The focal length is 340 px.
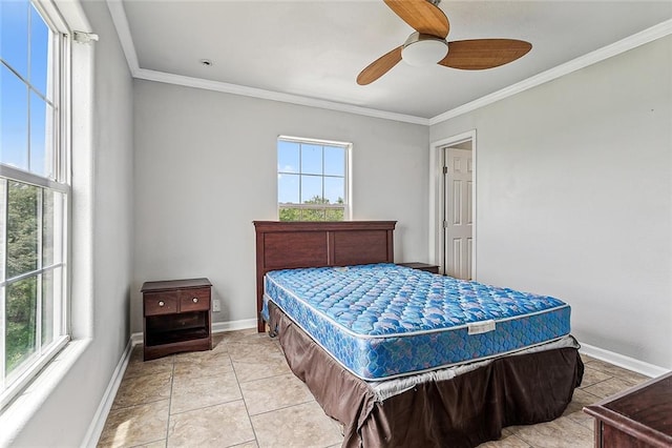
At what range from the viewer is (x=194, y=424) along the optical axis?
77.7 inches

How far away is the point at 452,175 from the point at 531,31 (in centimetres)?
243

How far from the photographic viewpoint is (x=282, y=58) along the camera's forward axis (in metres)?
3.03

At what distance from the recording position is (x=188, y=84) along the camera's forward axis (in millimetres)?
3465

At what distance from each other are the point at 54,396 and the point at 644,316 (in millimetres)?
3738

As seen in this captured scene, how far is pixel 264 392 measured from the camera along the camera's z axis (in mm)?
2332

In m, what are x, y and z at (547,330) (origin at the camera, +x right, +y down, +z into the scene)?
(1.28, 0.65, 2.06)

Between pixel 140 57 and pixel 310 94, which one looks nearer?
pixel 140 57

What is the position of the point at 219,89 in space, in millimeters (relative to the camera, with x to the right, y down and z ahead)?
(-1227, -1416, 3592)

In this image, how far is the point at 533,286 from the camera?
351cm

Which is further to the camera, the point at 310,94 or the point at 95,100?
the point at 310,94

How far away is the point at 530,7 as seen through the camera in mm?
2312

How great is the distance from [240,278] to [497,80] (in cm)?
340

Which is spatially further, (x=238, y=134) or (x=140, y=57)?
(x=238, y=134)

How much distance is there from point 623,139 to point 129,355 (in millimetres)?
4543

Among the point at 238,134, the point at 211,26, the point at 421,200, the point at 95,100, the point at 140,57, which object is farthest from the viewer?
the point at 421,200

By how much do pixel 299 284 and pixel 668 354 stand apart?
9.38 ft

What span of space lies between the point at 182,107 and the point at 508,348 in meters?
3.52

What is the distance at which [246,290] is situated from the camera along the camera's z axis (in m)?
3.70

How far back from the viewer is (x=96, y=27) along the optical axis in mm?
1875

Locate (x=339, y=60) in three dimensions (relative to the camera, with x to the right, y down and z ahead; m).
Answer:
(0.03, -1.48, 3.08)

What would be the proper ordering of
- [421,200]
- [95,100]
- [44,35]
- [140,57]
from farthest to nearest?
[421,200] → [140,57] → [95,100] → [44,35]

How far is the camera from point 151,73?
3.30 m
